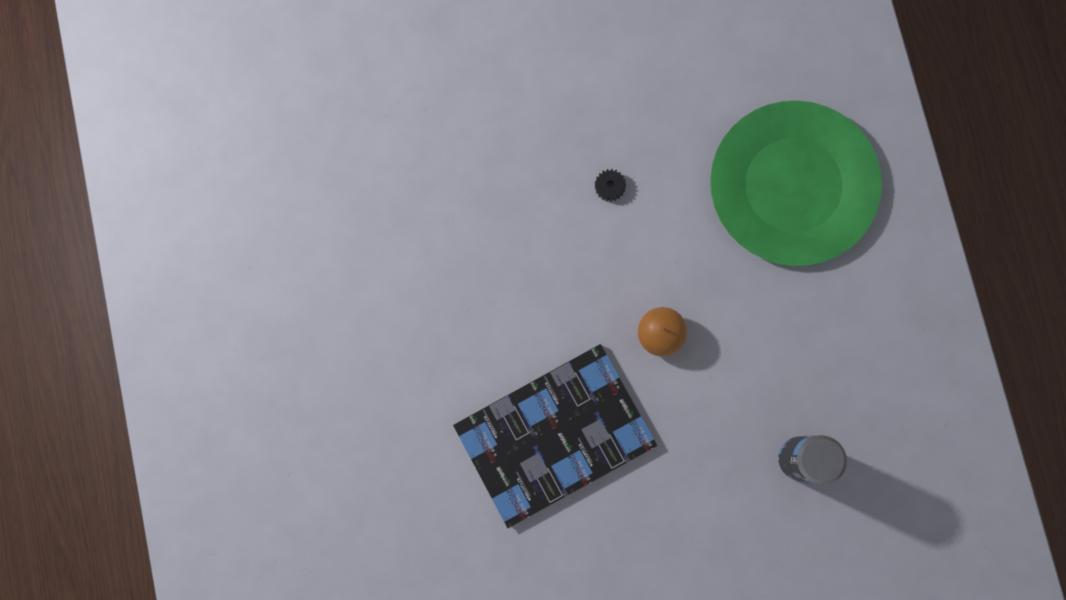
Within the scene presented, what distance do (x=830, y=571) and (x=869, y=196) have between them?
1.489ft

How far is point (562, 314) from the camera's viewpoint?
1346 mm

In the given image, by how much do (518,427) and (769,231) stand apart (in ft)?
1.279

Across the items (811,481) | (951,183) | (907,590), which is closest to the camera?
(811,481)

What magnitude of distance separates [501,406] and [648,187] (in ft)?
1.077

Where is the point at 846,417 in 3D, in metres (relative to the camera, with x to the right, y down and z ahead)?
(0.377, 0.141, 1.310)

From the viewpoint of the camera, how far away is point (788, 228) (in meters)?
1.341

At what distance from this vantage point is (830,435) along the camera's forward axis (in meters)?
1.309

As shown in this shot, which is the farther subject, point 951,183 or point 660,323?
point 951,183

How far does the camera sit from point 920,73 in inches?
84.41

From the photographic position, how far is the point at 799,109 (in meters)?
1.349

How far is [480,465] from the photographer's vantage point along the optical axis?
1314mm

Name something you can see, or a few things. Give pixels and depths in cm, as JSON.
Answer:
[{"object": "plate", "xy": [796, 183], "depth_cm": 134.8}, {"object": "can", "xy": [812, 459], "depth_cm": 117.5}]

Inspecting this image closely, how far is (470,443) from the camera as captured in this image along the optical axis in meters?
1.318

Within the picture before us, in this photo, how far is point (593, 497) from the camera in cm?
131.5

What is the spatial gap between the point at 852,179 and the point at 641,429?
40.2cm

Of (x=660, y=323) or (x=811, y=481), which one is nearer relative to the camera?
(x=811, y=481)

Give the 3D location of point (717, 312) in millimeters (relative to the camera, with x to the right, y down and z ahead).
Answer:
(226, 15, 1336)
